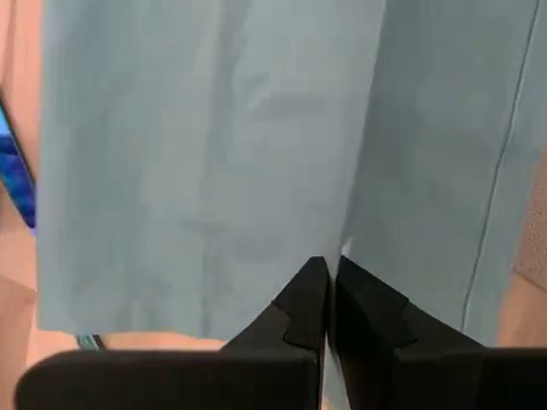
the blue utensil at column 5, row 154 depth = 22 cm.
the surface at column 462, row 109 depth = 15 cm.
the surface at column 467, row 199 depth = 15 cm.
